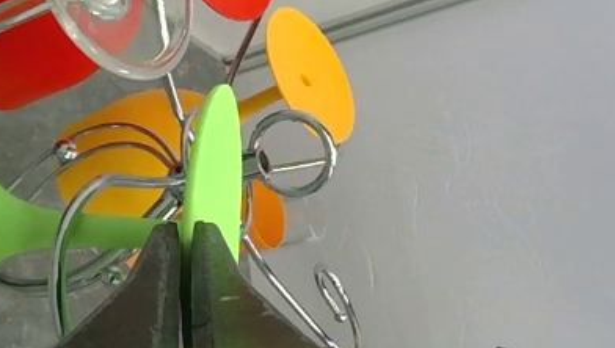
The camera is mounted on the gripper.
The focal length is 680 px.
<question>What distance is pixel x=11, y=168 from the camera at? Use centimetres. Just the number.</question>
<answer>58.7</answer>
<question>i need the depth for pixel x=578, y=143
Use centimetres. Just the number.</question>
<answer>89.6</answer>
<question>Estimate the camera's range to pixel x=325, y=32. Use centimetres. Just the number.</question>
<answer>104.0</answer>
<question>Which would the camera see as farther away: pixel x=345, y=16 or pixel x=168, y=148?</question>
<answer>pixel x=345, y=16</answer>
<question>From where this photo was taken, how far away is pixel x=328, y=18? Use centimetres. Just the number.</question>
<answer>103.2</answer>
